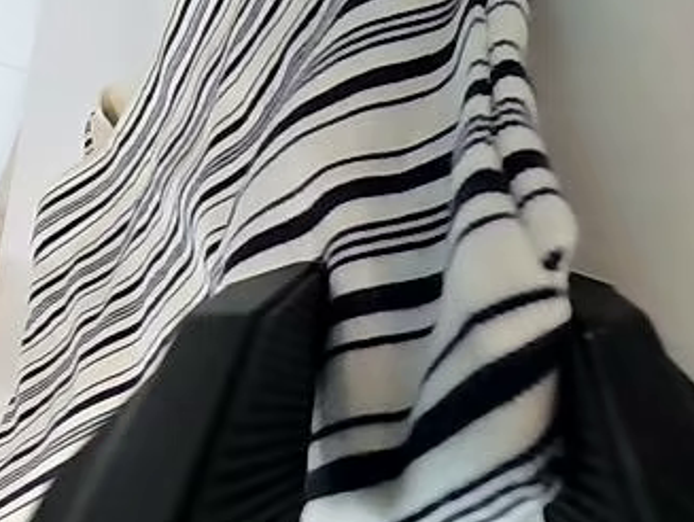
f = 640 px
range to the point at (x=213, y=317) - 75 mm.
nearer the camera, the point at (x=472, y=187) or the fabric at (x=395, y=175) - The point at (x=472, y=187).
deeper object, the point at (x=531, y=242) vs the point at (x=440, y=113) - The point at (x=440, y=113).
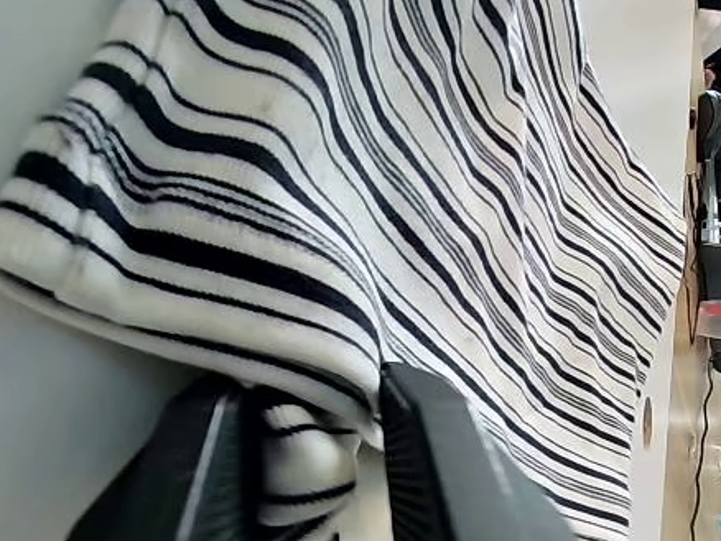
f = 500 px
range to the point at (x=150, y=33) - 82 mm.
